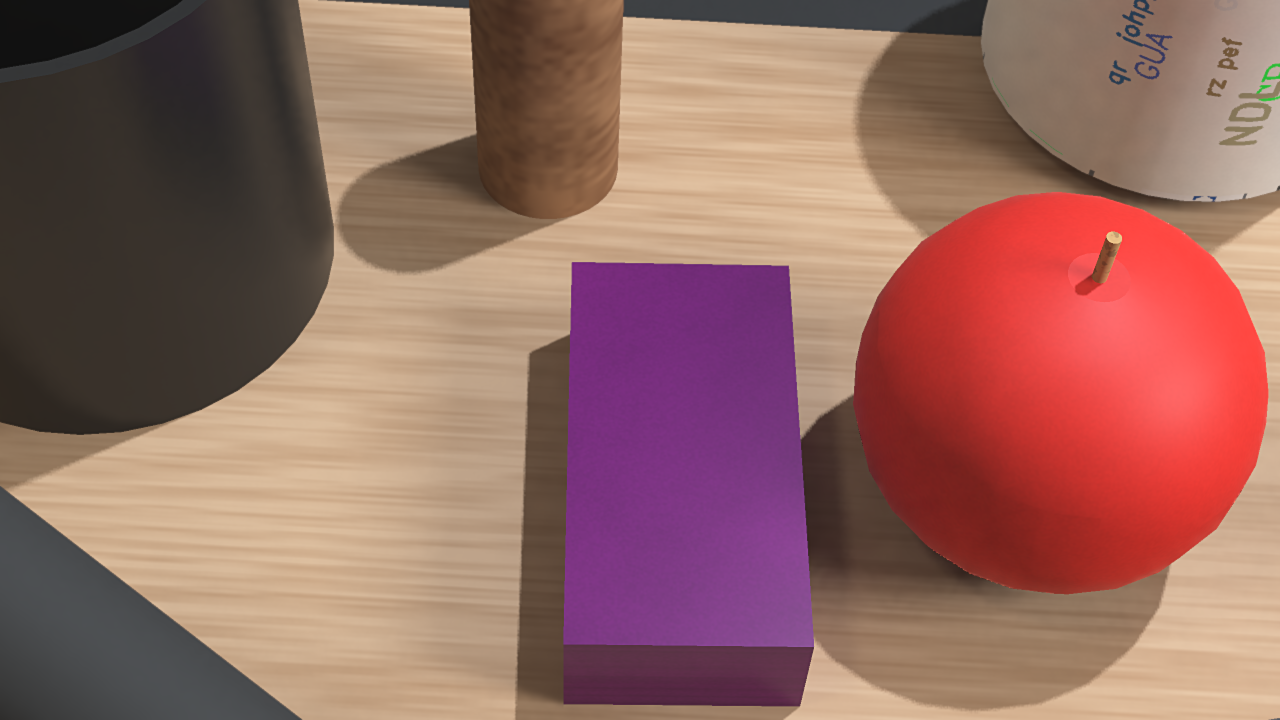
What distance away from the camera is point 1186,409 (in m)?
0.30

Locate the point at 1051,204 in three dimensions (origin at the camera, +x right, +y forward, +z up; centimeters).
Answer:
(7.1, 31.8, 2.7)

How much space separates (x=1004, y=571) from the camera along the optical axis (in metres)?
0.32

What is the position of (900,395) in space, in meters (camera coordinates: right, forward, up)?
(0.044, 0.310, -0.006)

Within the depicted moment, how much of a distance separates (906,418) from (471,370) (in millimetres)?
98

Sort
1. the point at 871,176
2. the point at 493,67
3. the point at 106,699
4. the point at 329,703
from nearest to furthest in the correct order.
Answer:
the point at 106,699
the point at 329,703
the point at 493,67
the point at 871,176

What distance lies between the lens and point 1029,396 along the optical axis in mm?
296

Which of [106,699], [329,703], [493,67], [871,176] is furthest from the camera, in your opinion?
[871,176]

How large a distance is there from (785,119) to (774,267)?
0.07m

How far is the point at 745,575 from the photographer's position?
317 millimetres

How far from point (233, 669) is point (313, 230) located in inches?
6.99

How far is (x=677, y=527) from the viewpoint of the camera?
322mm

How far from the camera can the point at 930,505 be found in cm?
31.2

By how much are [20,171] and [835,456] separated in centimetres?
15.9

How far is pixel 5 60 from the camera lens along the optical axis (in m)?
0.39

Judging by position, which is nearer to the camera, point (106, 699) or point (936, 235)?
point (106, 699)

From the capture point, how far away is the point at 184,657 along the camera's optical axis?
0.19 metres

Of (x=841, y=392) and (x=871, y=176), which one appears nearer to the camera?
(x=841, y=392)

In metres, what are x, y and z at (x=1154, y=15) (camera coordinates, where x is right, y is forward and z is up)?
(0.099, 0.357, 0.067)

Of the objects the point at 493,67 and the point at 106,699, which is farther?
the point at 493,67

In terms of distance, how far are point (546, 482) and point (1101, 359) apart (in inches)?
4.37

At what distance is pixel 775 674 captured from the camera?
0.32 meters

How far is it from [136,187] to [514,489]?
0.301 feet
